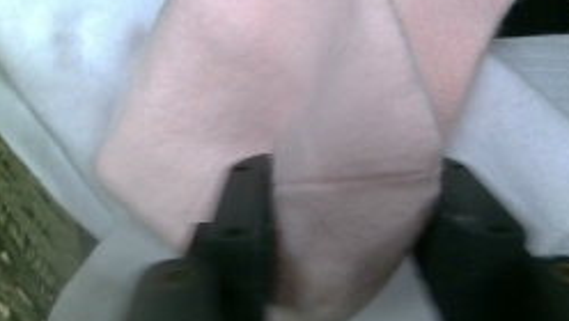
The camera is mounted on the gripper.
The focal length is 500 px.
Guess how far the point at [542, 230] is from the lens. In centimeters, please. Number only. 10.2
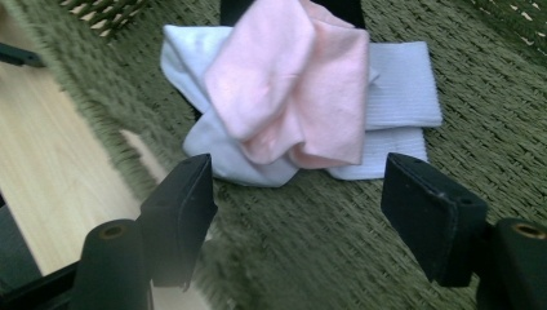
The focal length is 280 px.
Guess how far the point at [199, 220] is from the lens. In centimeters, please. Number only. 8.4
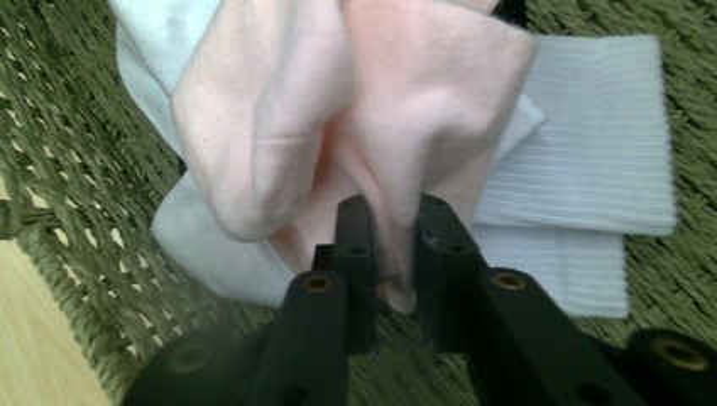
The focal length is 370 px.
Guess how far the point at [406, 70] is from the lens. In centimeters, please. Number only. 8.4
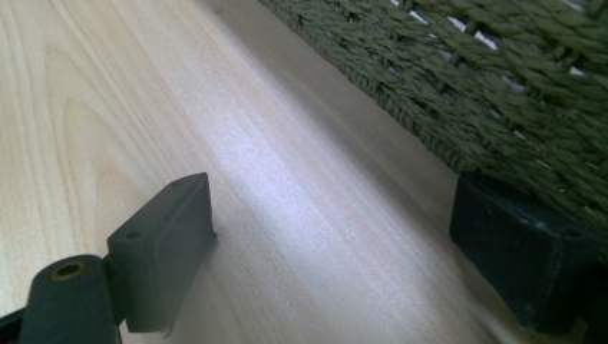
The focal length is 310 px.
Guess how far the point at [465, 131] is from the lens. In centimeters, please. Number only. 9.7
